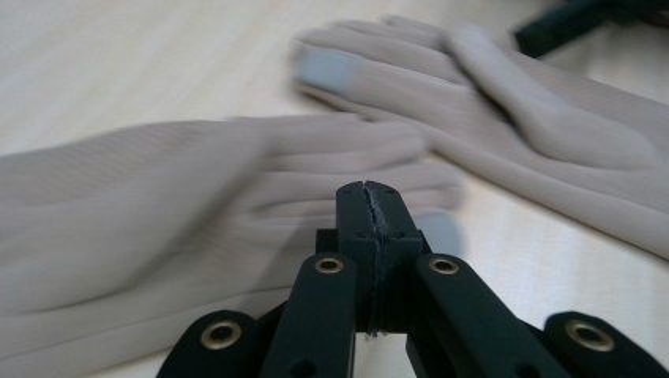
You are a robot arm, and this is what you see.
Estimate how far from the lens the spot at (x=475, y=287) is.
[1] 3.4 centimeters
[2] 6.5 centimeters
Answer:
[2]
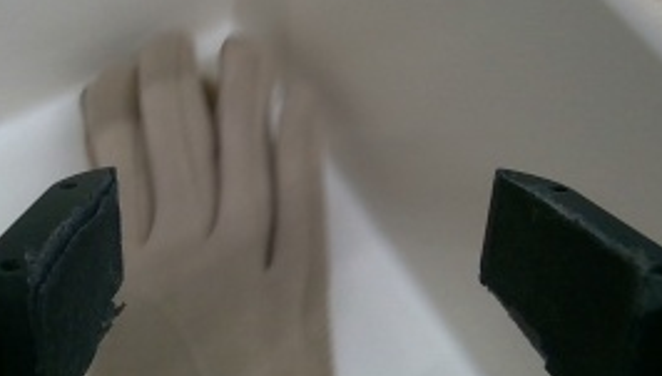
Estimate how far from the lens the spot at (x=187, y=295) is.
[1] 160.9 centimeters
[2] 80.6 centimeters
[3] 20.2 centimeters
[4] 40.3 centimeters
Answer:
[3]
